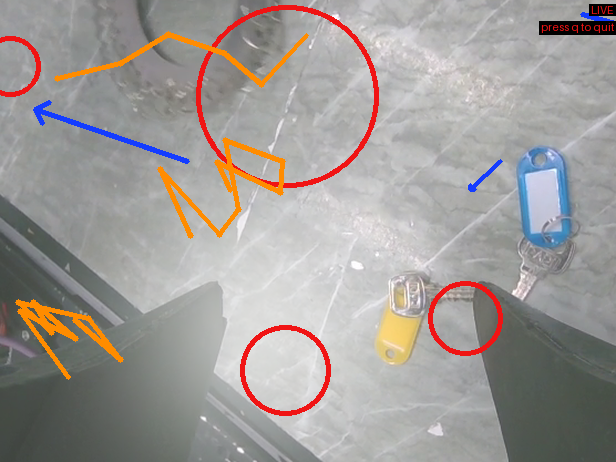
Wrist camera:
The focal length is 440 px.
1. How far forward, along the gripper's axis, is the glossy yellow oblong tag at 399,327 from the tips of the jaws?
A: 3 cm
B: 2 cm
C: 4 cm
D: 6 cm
C
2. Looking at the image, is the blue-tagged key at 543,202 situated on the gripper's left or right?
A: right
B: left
A
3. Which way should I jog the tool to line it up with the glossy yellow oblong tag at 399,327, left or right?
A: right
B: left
A
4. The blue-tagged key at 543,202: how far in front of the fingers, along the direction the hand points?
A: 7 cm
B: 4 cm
A
